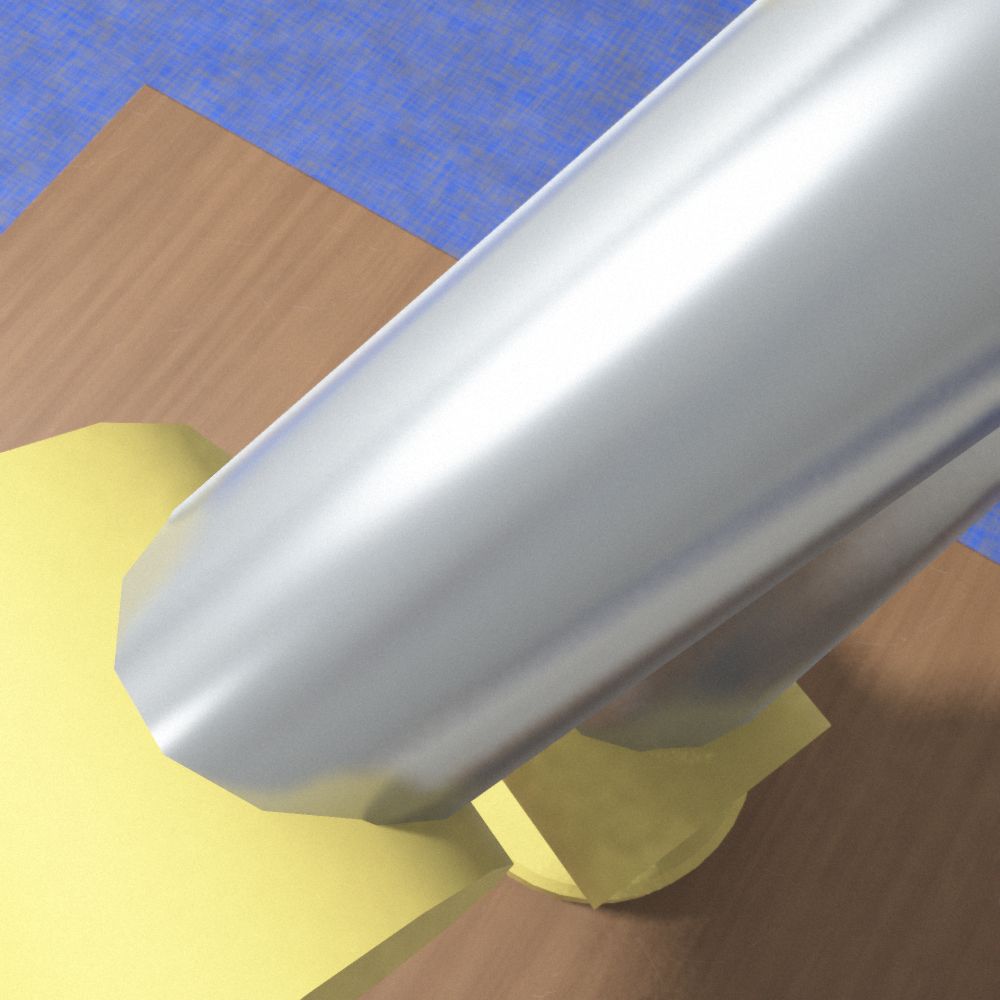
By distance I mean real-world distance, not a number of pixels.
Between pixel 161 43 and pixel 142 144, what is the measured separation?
0.908 m

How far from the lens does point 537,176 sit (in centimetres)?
133.8

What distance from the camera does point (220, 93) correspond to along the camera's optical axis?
138.3 cm

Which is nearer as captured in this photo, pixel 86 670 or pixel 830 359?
pixel 830 359

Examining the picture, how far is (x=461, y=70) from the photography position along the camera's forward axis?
139.4 cm

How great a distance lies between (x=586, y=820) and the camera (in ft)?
1.134

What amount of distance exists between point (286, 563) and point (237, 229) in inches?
17.71

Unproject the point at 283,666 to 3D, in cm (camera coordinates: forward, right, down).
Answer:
(17.3, -3.2, 2.4)

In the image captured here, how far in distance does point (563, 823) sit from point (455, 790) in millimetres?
171

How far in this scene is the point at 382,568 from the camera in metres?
0.168

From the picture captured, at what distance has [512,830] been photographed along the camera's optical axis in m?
0.447

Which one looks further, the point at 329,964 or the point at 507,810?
the point at 507,810

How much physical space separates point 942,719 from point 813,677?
0.181 feet

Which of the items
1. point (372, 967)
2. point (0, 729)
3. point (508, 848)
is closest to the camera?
point (0, 729)

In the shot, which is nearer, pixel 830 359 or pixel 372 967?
pixel 830 359

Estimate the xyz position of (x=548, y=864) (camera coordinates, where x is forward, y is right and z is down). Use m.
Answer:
(0.443, 0.018, 0.136)

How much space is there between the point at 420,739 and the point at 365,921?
0.028 meters

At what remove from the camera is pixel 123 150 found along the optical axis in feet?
1.990

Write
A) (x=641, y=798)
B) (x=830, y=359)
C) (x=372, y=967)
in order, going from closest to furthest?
(x=830, y=359) < (x=372, y=967) < (x=641, y=798)

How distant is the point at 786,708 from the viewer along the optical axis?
34.9 centimetres

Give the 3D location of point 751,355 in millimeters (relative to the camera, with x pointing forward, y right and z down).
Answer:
(153, 32, -19)

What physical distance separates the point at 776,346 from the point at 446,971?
374 millimetres

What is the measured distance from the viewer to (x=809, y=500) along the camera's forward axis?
0.163 m
